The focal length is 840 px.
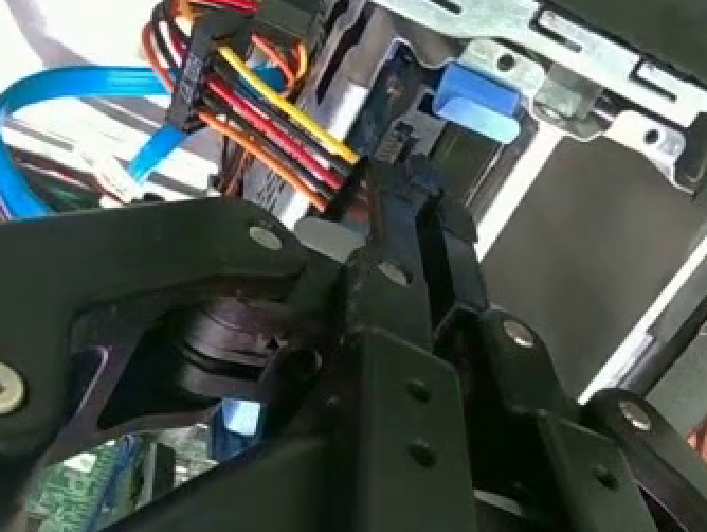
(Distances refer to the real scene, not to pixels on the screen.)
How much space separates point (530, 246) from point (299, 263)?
0.19 m

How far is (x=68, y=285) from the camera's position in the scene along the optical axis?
3.32 inches

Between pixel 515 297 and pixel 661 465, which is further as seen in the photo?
pixel 515 297

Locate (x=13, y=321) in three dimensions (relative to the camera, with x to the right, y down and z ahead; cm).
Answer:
(-3.1, 0.5, 7.7)

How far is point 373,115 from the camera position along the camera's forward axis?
17.5cm

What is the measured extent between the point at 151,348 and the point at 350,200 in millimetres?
56

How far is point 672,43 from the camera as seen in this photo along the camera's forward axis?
5.78 inches

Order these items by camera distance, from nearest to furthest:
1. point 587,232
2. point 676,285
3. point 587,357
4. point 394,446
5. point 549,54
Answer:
point 394,446
point 549,54
point 676,285
point 587,357
point 587,232

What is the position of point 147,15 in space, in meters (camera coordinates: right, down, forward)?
(-0.075, -0.091, 0.305)

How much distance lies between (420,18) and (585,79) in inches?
1.68

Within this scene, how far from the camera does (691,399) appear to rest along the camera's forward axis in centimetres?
19.0

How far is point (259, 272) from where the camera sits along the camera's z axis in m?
0.10

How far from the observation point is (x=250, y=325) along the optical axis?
10.8 centimetres

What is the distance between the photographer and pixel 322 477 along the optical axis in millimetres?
82

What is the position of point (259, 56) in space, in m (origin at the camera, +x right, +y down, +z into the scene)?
(-0.025, -0.055, 0.222)

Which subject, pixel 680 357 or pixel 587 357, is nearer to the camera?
pixel 680 357

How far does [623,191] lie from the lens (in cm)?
23.9

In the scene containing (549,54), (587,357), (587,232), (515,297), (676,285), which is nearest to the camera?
(549,54)

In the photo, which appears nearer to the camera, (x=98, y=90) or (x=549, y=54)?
(x=549, y=54)

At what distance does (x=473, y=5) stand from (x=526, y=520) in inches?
3.52

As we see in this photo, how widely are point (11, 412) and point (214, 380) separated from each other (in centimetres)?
4.2

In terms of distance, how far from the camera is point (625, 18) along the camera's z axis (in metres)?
0.14

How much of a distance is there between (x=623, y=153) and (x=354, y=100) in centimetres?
10.8
